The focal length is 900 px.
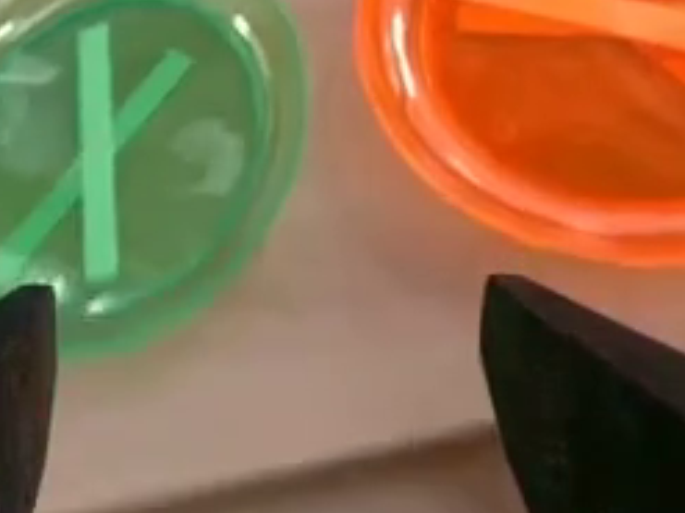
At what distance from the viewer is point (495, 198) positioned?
0.850 ft

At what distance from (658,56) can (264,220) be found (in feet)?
0.403

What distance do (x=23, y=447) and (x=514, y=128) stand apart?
20.9 cm

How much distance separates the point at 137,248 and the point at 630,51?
0.527ft

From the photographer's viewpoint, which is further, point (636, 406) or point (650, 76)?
point (650, 76)

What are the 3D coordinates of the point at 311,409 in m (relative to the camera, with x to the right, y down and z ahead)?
(-0.010, 0.042, 0.262)

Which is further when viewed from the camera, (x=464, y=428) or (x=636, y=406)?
(x=464, y=428)

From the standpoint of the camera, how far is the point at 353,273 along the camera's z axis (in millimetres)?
271

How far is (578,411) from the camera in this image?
0.090m

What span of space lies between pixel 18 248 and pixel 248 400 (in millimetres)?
101

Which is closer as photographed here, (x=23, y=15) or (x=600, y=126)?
(x=600, y=126)

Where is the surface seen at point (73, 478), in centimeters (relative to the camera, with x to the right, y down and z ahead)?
(-8.2, 6.7, 27.1)

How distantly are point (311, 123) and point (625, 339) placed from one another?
20.7 cm

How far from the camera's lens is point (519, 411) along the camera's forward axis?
10.1 centimetres

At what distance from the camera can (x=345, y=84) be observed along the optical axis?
29.2 cm

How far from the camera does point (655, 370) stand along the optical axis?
86 millimetres

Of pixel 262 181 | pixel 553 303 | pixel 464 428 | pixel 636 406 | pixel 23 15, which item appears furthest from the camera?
pixel 23 15

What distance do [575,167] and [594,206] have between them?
0.015 metres

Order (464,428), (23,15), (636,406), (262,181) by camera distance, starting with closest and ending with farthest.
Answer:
(636,406), (464,428), (262,181), (23,15)

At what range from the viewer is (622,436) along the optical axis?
83mm

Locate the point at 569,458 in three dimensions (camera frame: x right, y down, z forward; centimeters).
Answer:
(2.1, 1.9, 9.2)

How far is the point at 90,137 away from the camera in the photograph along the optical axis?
30.7 centimetres

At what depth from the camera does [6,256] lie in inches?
11.80
